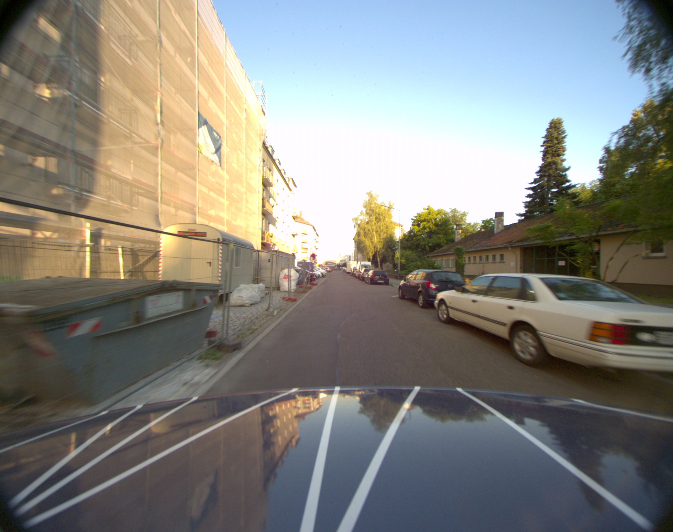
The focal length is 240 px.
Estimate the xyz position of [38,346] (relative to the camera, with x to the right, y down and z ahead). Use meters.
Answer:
(-2.60, 0.68, 2.05)

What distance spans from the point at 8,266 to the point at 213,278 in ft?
15.7

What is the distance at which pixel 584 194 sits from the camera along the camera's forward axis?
36653 mm

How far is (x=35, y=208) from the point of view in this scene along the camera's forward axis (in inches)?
265

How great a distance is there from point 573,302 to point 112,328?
6124mm

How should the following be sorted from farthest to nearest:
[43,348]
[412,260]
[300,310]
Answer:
[412,260] > [300,310] > [43,348]

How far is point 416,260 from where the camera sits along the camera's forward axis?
36.7 m

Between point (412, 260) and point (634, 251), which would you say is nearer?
point (634, 251)

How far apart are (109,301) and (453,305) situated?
635 cm

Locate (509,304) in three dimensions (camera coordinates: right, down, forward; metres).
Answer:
(3.30, 0.68, 4.53)

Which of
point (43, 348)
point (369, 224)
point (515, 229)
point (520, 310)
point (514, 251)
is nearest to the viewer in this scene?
point (43, 348)

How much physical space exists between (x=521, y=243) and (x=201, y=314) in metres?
22.6

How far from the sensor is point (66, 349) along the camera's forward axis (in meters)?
2.30

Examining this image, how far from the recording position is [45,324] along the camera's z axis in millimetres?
2140

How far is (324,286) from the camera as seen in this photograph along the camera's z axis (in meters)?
20.5

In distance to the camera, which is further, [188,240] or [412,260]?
[412,260]

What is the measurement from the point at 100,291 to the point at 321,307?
275 inches

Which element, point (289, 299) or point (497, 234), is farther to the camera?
point (497, 234)

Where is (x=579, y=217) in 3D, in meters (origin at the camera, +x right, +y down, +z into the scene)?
(11.26, -2.39, 11.01)

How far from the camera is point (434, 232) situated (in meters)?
45.8

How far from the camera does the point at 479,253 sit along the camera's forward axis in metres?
25.2

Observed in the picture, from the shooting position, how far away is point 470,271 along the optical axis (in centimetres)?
2705

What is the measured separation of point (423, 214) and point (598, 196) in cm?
2317
